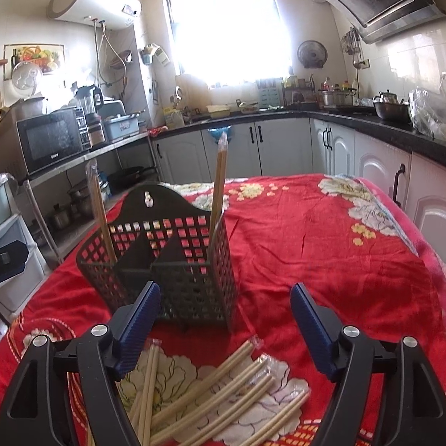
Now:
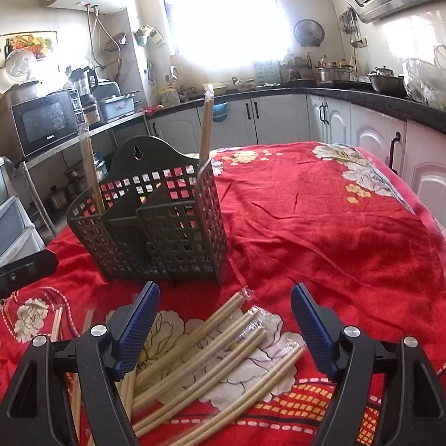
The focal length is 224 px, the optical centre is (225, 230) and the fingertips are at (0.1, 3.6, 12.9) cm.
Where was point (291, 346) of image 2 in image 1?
[297, 392]
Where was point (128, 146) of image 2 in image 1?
[139, 191]
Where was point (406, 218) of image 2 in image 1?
[409, 261]
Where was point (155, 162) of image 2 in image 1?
[166, 210]
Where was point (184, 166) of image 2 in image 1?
[196, 216]
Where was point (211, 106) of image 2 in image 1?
[223, 155]
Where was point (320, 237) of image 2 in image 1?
[327, 285]
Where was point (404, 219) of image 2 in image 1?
[407, 262]
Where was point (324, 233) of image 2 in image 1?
[330, 281]
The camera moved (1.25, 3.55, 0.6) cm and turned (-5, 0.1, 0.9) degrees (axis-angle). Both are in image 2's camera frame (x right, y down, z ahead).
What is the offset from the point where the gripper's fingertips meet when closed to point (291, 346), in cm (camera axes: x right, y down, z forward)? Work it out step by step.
Same point in image 1: (297, 392)
Lens distortion: too large to triangulate
Depth by eye: about 16.5 cm
Right of the camera: about 5.6 cm
Down from the camera: about 9.9 cm
Offset = (right, down, depth) - fingertips = (5.6, 9.9, 16.5) - (0.1, 3.6, 12.9) = (5.5, 6.3, 3.6) cm
Would the fingertips close on that exact spot? no
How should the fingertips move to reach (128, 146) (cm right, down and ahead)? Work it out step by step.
Same point in image 1: (139, 191)
Lens distortion: too large to triangulate
Depth by eye: about 23.6 cm
Right of the camera: about -11.5 cm
Down from the camera: about -10.0 cm
Offset = (right, down, depth) - fingertips = (-11.5, -10.0, 23.6) - (0.1, 3.6, 12.9) = (-11.6, -13.6, 10.7) cm
Would the fingertips close on that exact spot? no
